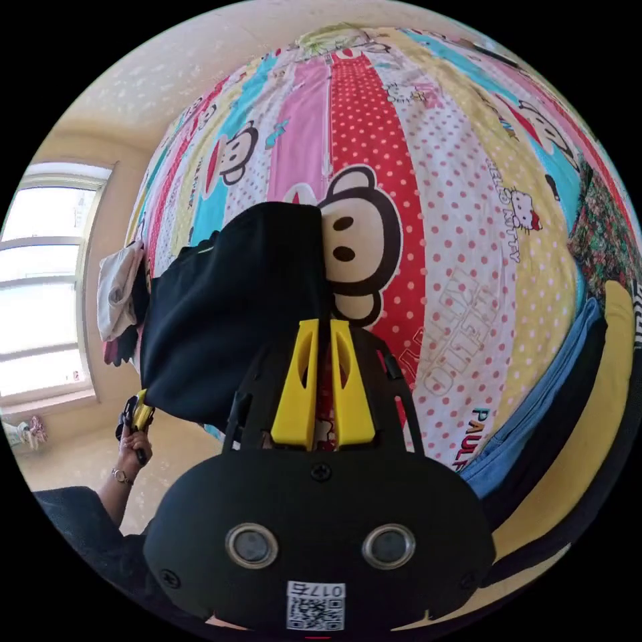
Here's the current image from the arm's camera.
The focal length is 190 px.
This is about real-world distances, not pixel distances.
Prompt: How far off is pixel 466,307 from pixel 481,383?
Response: 3.7 inches.

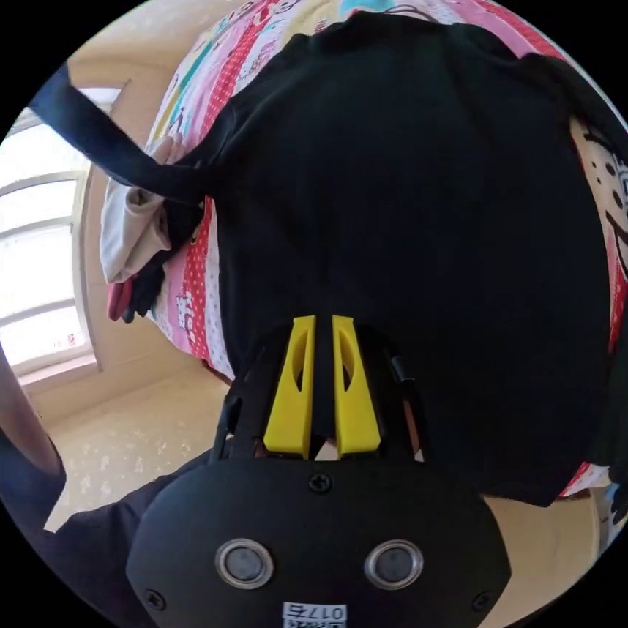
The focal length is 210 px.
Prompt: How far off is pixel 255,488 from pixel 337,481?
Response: 0.8 inches.

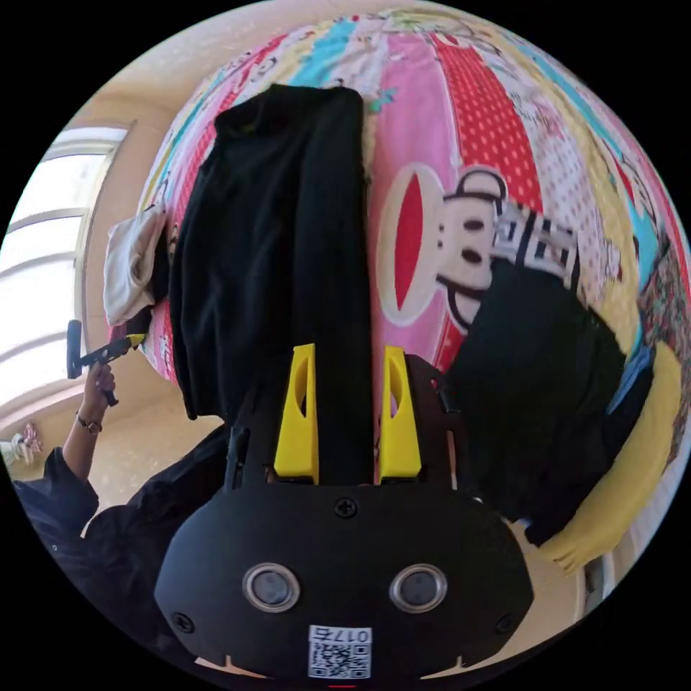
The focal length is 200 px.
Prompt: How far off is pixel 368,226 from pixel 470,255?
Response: 5.4 inches.

